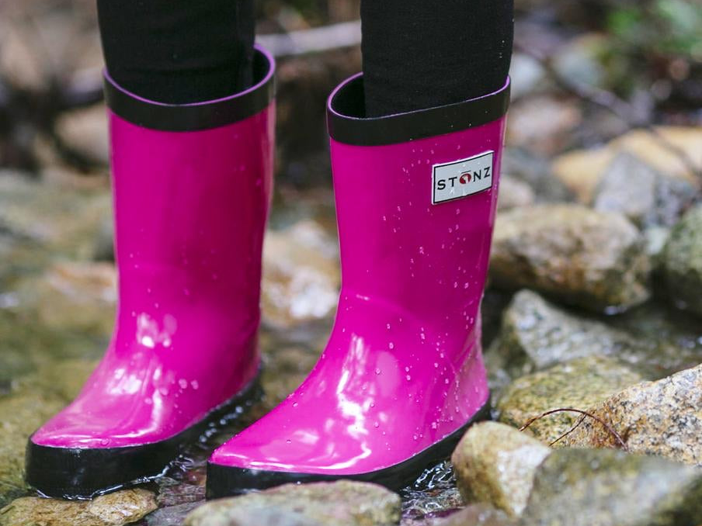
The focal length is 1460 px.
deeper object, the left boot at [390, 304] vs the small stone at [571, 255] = The small stone.
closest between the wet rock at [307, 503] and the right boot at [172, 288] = The wet rock.
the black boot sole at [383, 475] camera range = 27.0 inches.
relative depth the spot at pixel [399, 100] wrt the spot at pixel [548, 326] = -7.4 inches.
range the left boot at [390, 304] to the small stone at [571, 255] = 8.8 inches.
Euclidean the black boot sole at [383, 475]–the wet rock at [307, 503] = 2.6 inches.
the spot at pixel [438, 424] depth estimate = 28.4 inches.
